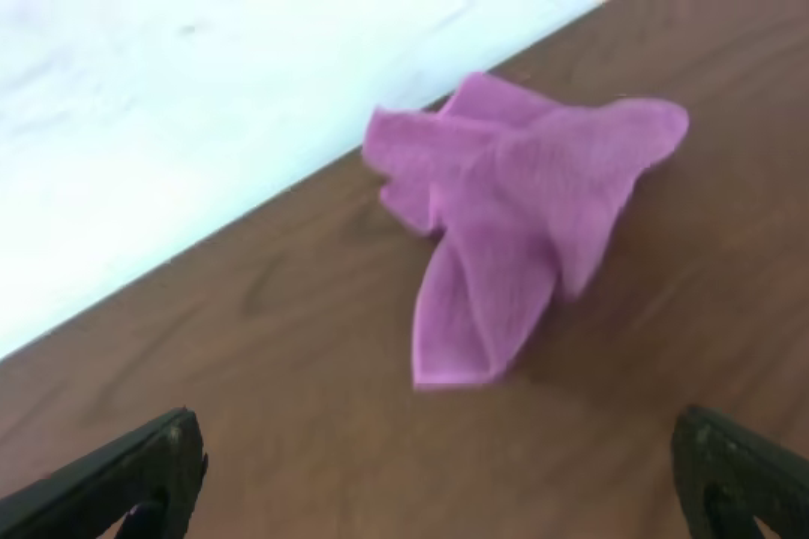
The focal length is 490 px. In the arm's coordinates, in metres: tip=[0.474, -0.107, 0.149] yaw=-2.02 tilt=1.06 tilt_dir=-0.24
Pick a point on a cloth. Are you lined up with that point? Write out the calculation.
Cloth: at (513, 169)
Where the gripper would land if it went straight down: (547, 529)
Offset right in the image ≈ 0.010 m (measured in the arm's xy plane; from this camera angle, the point appears left of the landing spot)
Offset up in the image ≈ 0.169 m
Image right, in the arm's axes = (cos(yaw), sin(yaw)) = (cos(-2.02), sin(-2.02)) = (-0.434, -0.901)
Image up, in the arm's axes = (-sin(yaw), cos(yaw)) = (0.901, -0.434)
Move = offset right × image right + offset up × image up = 0.010 × (-0.434, -0.901) + 0.169 × (0.901, -0.434) = (0.148, -0.082) m
Target = tip + move = (0.474, -0.107) + (0.148, -0.082) = (0.622, -0.189) m
Length of the move = √(0.148² + (-0.082)²) = 0.169 m
Lined up (within 0.02 m)? 0.169 ≥ 0.02, so no
